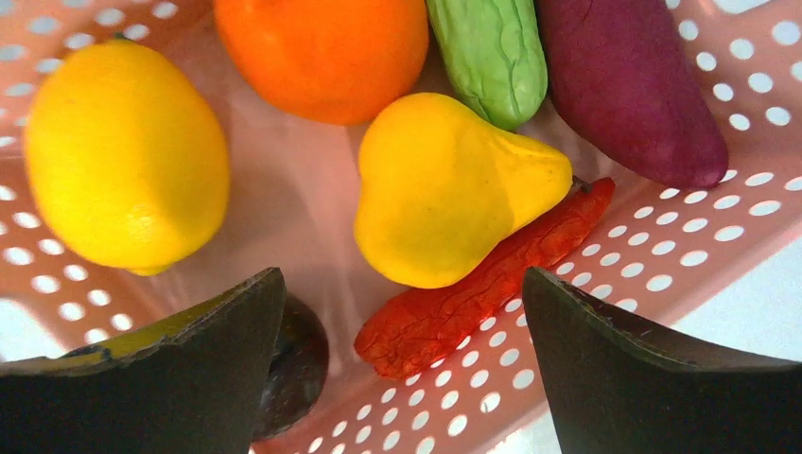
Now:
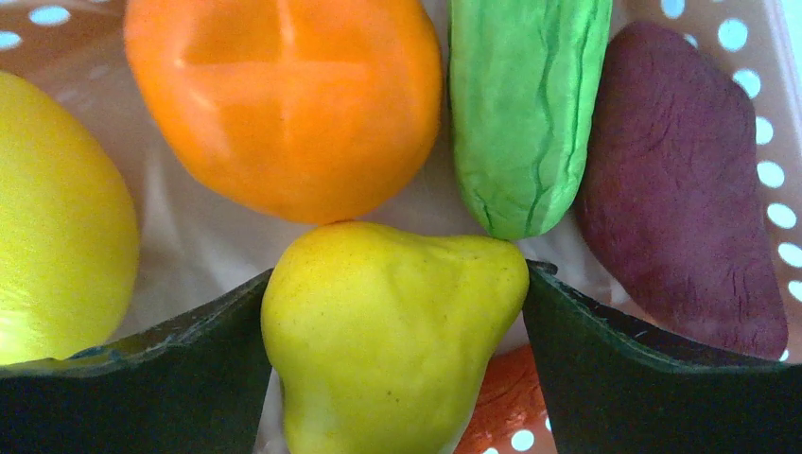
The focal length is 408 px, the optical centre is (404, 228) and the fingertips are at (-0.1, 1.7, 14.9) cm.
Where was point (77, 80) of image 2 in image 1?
[189, 52]
